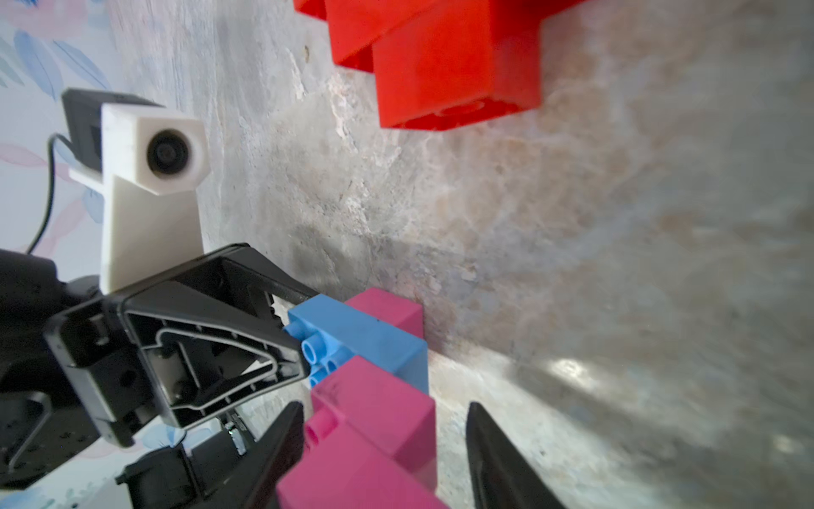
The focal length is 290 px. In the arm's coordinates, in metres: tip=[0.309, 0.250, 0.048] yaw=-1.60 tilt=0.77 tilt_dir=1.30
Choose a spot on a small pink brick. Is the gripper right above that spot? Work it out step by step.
Small pink brick: pixel (386, 306)
Going straight down, the gripper lands at: (450, 364)
Error right in the image ~ -0.029 m
Error up in the image ~ 0.019 m
Image right, in the arm's axes = (cos(yaw), sin(yaw)) = (cos(-1.60), sin(-1.60)) = (-0.029, -1.000)
Image up, in the arm's axes = (-sin(yaw), cos(yaw)) = (1.000, -0.029)
Move = error right * image right + error up * image up = -0.029 * (-0.029, -1.000) + 0.019 * (1.000, -0.029) = (0.020, 0.028) m
Goal = tip + move = (0.309, 0.250) + (0.020, 0.028) = (0.329, 0.278) m
Length of the move = sqrt(0.020**2 + 0.028**2) = 0.034 m
Lined up (within 0.02 m)? 0.034 >= 0.02, so no
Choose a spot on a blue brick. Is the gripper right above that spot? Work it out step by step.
Blue brick: pixel (337, 333)
Going straight down, the gripper lands at: (450, 364)
Error right in the image ~ -0.029 m
Error up in the image ~ 0.018 m
Image right, in the arm's axes = (cos(yaw), sin(yaw)) = (cos(-1.60), sin(-1.60)) = (-0.029, -1.000)
Image up, in the arm's axes = (-sin(yaw), cos(yaw)) = (1.000, -0.029)
Move = error right * image right + error up * image up = -0.029 * (-0.029, -1.000) + 0.018 * (1.000, -0.029) = (0.019, 0.028) m
Goal = tip + move = (0.309, 0.250) + (0.019, 0.028) = (0.328, 0.278) m
Length of the move = sqrt(0.019**2 + 0.028**2) = 0.034 m
Lined up (within 0.02 m)? 0.034 >= 0.02, so no
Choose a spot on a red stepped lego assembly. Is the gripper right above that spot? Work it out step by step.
Red stepped lego assembly: pixel (450, 55)
Going straight down, the gripper lands at: (450, 364)
Error right in the image ~ 0.014 m
Error up in the image ~ 0.095 m
Image right, in the arm's axes = (cos(yaw), sin(yaw)) = (cos(-1.60), sin(-1.60)) = (-0.029, -1.000)
Image up, in the arm's axes = (-sin(yaw), cos(yaw)) = (1.000, -0.029)
Move = error right * image right + error up * image up = 0.014 * (-0.029, -1.000) + 0.095 * (1.000, -0.029) = (0.095, -0.017) m
Goal = tip + move = (0.309, 0.250) + (0.095, -0.017) = (0.404, 0.233) m
Length of the move = sqrt(0.095**2 + (-0.017)**2) = 0.097 m
Lined up (within 0.02 m)? 0.097 >= 0.02, so no
